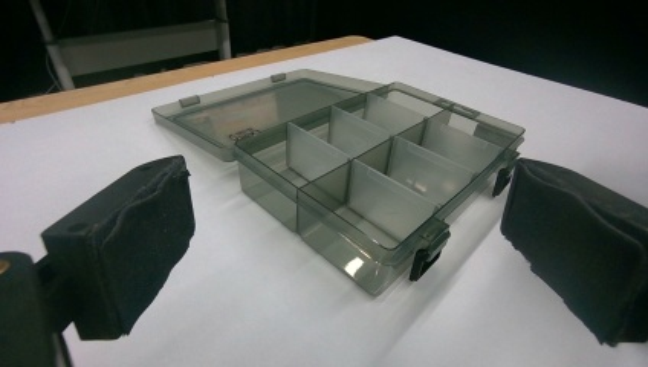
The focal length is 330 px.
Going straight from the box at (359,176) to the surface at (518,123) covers 27.5 centimetres.
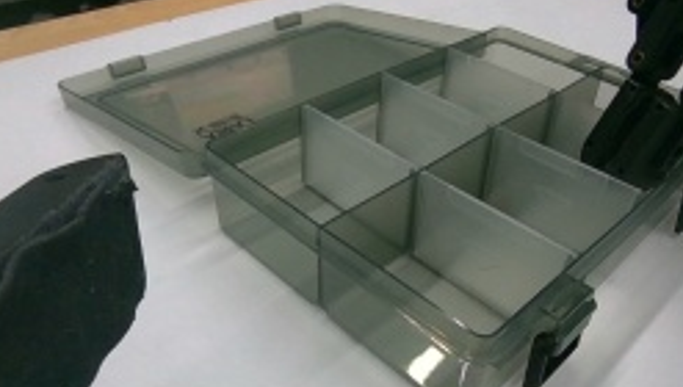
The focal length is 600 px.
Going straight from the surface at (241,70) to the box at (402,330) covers 23.8 centimetres.
